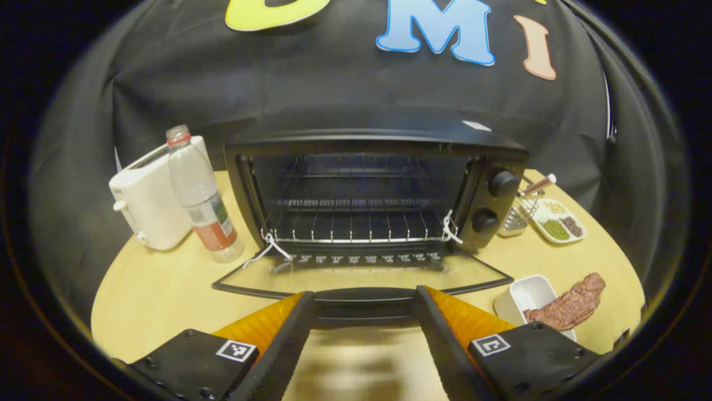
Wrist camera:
Query: Say the depth of the plastic bottle. Report lengths in cm. Tell me briefly. Write "None" for anything that's not in the picture.
Result: Somewhere near 22.8 centimeters.
Query: Point to the black electric oven, then give the depth in cm. Write "None" for anything that's not in the picture.
Result: x=371, y=150, 19.5 centimeters
Query: Could you estimate how far the small white tray at x=526, y=292 is from the camera (cm)? Tell me briefly. Write "None" for anything that's not in the picture.
Result: Depth: 20.4 centimeters.
